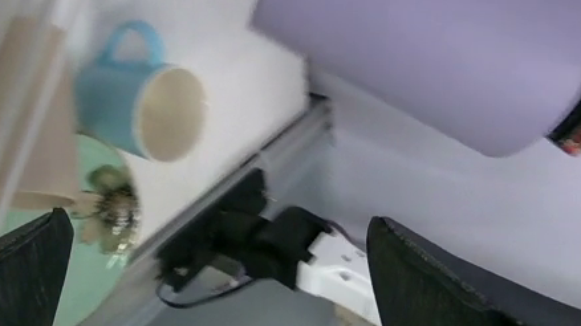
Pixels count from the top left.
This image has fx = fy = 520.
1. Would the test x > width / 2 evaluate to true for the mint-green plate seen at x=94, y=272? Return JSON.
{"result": "no"}
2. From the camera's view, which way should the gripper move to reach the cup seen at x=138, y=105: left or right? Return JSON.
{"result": "left"}
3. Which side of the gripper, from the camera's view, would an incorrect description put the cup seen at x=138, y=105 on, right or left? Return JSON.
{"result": "right"}
